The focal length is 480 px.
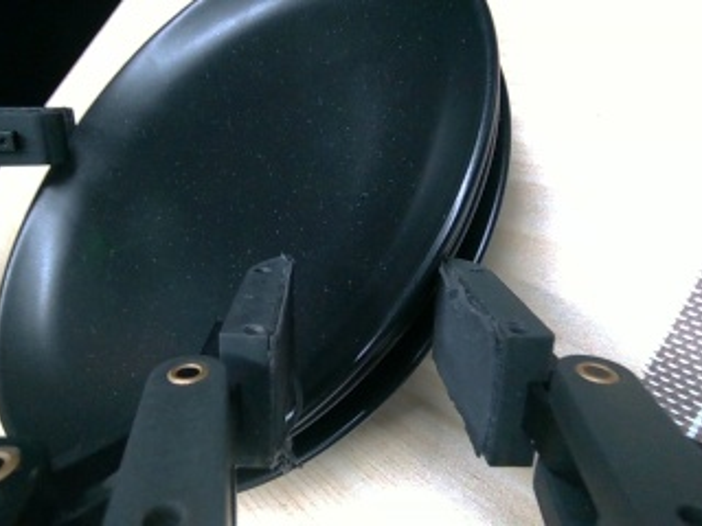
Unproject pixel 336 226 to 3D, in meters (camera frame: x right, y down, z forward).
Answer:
(-0.005, -0.012, 0.163)

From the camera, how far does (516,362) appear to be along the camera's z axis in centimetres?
7.2

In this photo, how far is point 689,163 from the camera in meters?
0.133

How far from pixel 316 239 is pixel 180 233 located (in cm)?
6.9

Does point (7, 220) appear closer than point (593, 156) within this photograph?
No

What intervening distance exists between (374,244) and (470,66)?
5.2 cm

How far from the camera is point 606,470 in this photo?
5.6 centimetres

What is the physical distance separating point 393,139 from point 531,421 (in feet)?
0.341

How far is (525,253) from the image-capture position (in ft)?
0.472

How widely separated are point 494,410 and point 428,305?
27 mm

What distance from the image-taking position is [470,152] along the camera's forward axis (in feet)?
0.333

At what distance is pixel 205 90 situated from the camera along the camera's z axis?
0.219 m

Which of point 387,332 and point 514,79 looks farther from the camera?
point 514,79

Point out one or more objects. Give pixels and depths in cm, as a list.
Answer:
- top plate (277, 141): 19.2 cm

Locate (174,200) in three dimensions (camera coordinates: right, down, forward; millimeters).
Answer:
(-78, -28, 207)

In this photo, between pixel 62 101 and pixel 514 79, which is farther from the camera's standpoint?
pixel 62 101

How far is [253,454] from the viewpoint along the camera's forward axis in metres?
0.071

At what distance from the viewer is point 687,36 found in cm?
14.9
